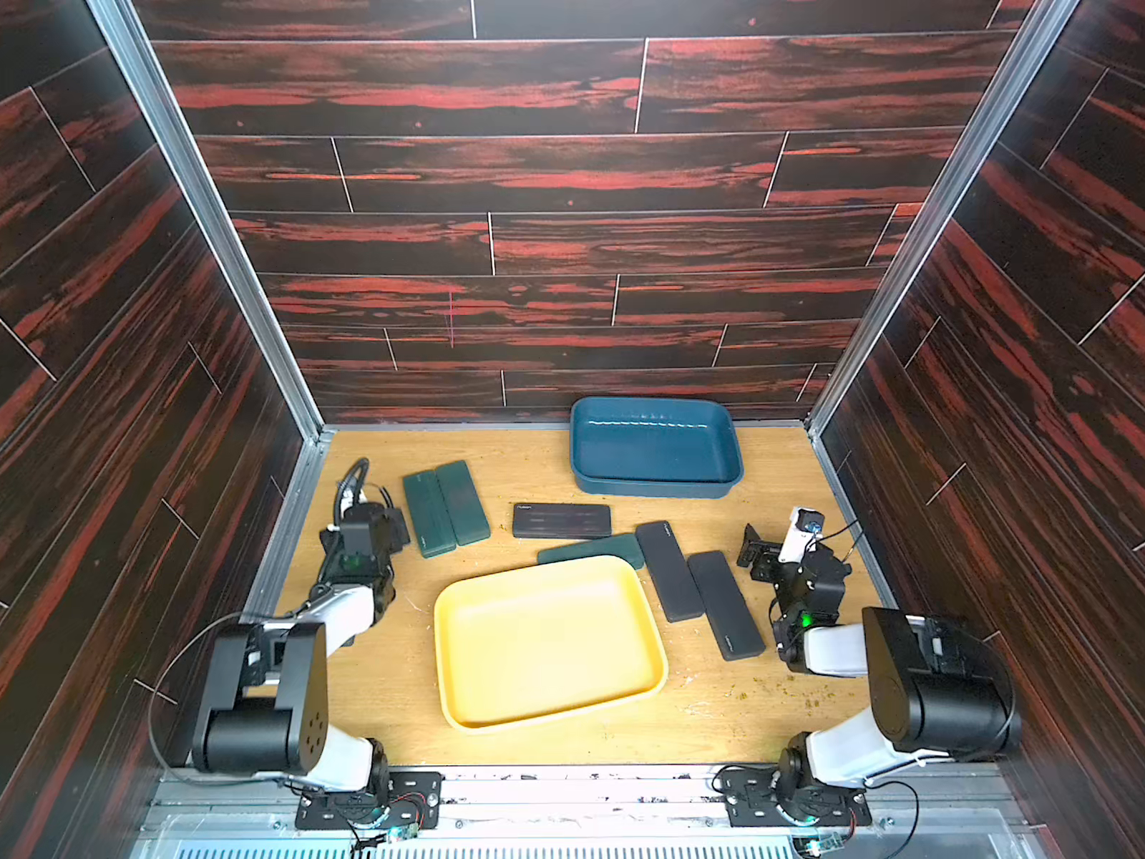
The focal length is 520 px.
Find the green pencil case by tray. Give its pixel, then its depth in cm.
(627, 545), 102.9 cm
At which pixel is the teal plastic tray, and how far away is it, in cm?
(666, 449), 116.6 cm
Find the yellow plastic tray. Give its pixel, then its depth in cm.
(542, 643), 88.7 cm
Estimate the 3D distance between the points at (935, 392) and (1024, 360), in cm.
16.0
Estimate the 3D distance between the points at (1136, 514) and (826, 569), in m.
0.316
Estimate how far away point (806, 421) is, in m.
1.252
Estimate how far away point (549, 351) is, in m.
1.096
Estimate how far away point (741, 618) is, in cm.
90.8
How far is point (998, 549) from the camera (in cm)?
76.2
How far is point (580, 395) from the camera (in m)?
1.194
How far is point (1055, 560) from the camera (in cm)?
67.7
